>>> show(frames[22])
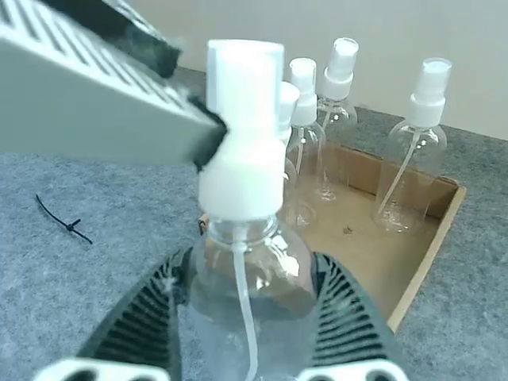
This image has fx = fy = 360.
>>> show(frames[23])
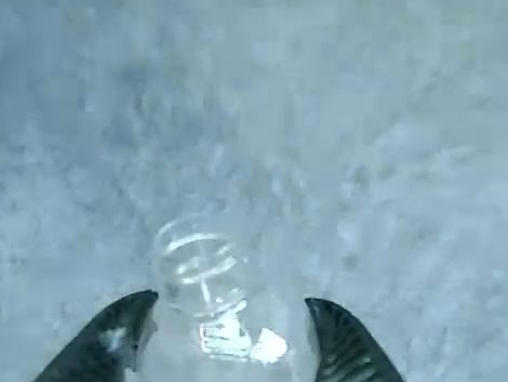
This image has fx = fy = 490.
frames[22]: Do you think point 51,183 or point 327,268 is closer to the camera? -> Looking at point 51,183 and point 327,268, the camera sits closer to point 327,268.
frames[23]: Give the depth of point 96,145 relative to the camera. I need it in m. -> In camera coordinates, point 96,145 has a depth of 0.182 meters.
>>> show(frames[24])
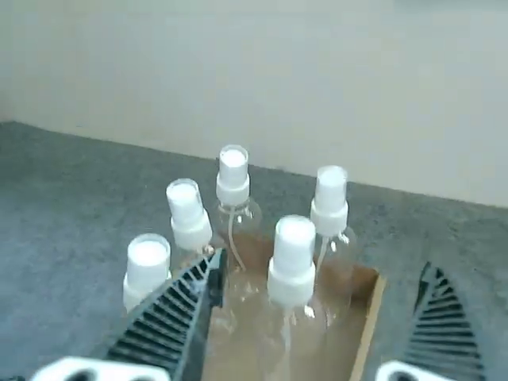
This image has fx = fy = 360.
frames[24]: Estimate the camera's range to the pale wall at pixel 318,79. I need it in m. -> From the lens, the pale wall at pixel 318,79 is about 0.380 meters away.
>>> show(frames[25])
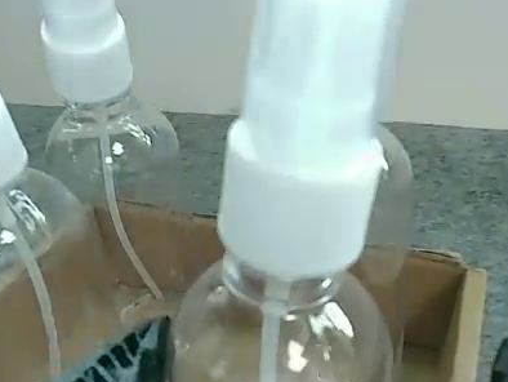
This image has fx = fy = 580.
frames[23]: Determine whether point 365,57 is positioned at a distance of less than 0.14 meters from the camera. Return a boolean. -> False
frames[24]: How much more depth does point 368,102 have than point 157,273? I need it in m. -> Relative to the camera, point 368,102 is deeper than point 157,273 by 0.218 meters.
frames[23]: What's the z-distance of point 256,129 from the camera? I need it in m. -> The z-distance from the camera to point 256,129 is 0.190 meters.
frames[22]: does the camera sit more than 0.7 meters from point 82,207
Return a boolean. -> False
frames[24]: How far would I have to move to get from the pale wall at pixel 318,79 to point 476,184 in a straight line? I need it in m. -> From the pale wall at pixel 318,79 to point 476,184 it is 0.201 meters.
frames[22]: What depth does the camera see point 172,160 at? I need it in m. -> The distance from the camera to point 172,160 is 0.082 meters.
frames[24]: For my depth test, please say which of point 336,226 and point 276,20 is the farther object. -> Measured from the camera, the farther of point 336,226 and point 276,20 is point 276,20.
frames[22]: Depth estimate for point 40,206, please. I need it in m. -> The estimated depth of point 40,206 from the camera is 0.356 meters.
